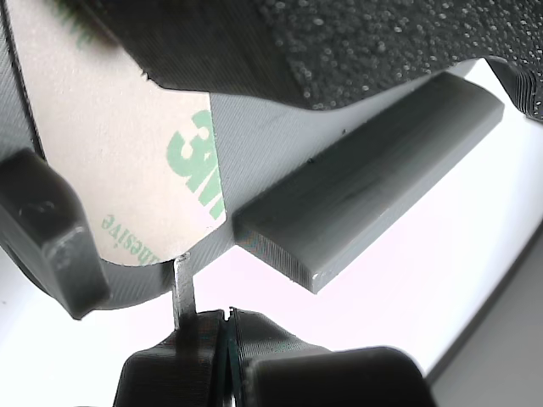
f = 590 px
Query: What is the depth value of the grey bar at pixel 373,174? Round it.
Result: 13 centimeters.
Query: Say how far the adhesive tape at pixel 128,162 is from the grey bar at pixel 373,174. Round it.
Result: 6 centimeters.
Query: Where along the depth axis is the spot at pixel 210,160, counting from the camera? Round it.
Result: 10 centimeters.
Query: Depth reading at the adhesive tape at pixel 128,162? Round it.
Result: 9 centimeters.
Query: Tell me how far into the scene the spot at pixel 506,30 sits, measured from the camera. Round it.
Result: 6 centimeters.
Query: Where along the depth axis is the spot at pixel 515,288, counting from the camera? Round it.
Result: 78 centimeters.
